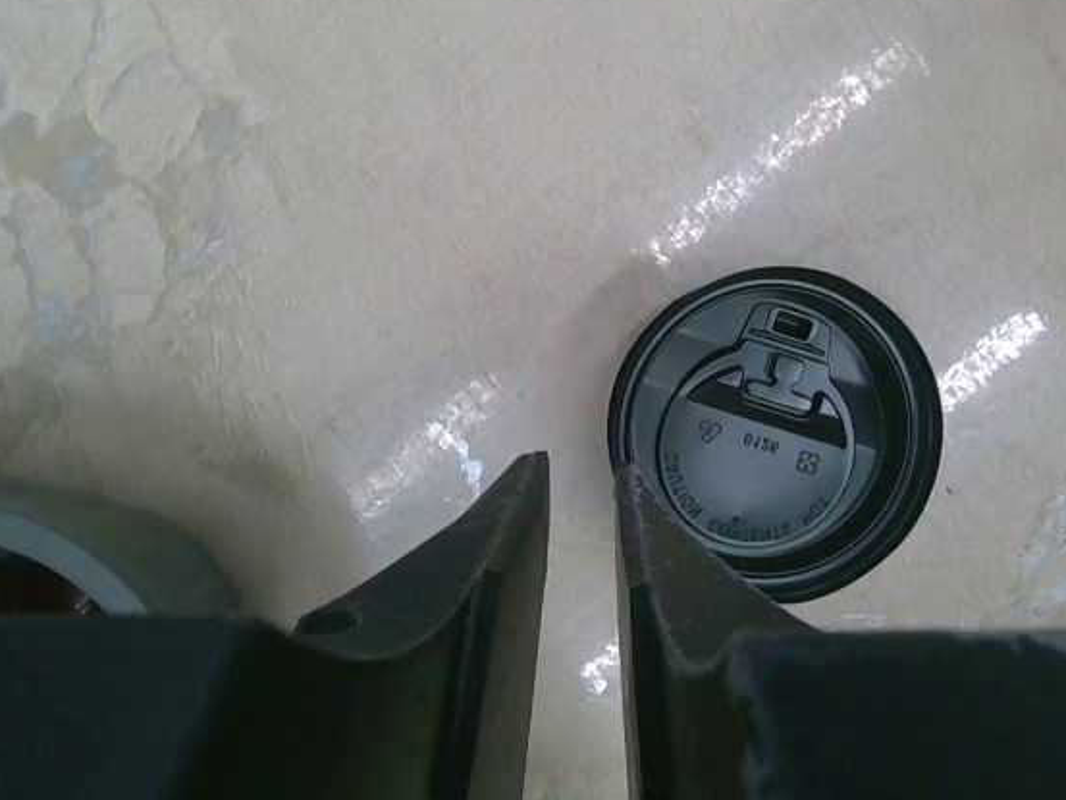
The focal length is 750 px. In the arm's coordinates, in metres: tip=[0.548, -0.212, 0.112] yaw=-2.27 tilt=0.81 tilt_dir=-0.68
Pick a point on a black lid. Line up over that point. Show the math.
Black lid: at (773, 403)
Where the gripper would land: (599, 414)
Offset right in the picture ≈ 0.051 m
Offset up in the picture ≈ 0.006 m
Picture right, in the arm's axes = (cos(yaw), sin(yaw)) = (cos(-2.27), sin(-2.27)) = (-0.644, -0.765)
Picture up, in the arm's axes = (-sin(yaw), cos(yaw)) = (0.765, -0.644)
Move = offset right · picture right + offset up · picture up = 0.051 · (-0.644, -0.765) + 0.006 · (0.765, -0.644) = (-0.028, -0.043) m
Target = tip + move = (0.548, -0.212) + (-0.028, -0.043) = (0.520, -0.255) m
Distance to move = √((-0.028)² + (-0.043)²) = 0.051 m
Lined up before the move (within 0.02 m)? 0.051 ≥ 0.02, so no
